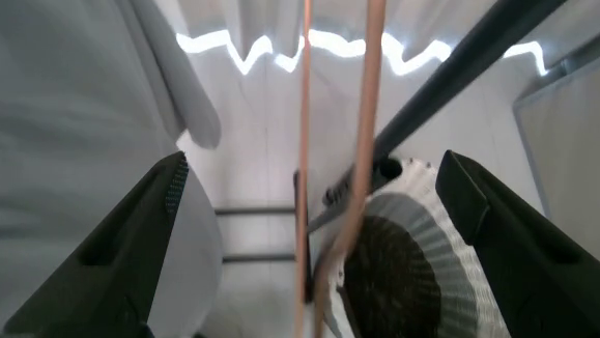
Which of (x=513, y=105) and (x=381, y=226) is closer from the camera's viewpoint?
(x=381, y=226)

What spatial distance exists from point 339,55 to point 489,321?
3.120 feet

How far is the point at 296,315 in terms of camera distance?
1003mm

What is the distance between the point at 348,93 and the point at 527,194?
72.8cm

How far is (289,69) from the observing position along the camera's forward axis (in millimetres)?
1208

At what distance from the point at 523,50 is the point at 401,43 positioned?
1.715 ft

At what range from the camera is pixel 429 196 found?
0.778 meters

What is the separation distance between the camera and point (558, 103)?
1.145 m

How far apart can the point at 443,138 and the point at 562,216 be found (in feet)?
1.495

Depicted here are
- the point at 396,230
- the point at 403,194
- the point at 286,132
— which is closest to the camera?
the point at 403,194

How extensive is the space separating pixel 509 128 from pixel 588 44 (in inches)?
14.22

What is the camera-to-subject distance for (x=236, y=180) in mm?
1083

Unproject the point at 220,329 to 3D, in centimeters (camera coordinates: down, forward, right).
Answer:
(47.0, 97.2, -23.4)

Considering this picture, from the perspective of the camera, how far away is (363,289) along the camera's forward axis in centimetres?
102.7

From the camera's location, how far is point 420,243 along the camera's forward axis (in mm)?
923

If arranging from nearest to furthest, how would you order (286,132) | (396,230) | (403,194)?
(403,194), (396,230), (286,132)

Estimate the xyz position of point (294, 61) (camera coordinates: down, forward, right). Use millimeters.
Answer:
(-386, 1215, -20)

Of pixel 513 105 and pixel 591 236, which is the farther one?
pixel 513 105

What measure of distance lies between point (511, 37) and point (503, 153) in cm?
124.6

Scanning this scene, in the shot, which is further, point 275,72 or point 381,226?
point 275,72

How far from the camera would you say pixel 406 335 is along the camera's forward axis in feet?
3.065

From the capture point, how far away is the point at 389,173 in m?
0.362

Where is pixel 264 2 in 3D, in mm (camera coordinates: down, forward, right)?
(-490, 987, -104)
